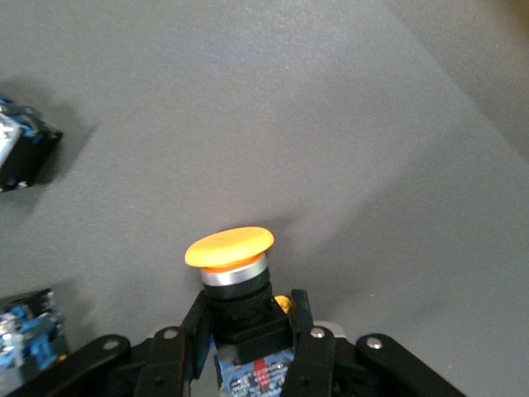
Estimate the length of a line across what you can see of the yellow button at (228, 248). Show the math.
Real span ~ 3.9 cm
Edge pixels: (185, 255), (273, 241)
Apparent span = sqrt((273 - 185)**2 + (255 - 241)**2) = 89 px
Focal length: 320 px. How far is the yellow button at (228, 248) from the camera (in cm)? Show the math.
Depth = focal length * real span / apparent span = 320 * 3.9 / 89 = 14.0 cm
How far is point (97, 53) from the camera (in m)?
0.15
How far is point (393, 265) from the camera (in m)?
0.17
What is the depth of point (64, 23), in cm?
14.6
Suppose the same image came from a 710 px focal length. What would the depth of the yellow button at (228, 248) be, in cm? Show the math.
Depth = focal length * real span / apparent span = 710 * 3.9 / 89 = 31.1 cm
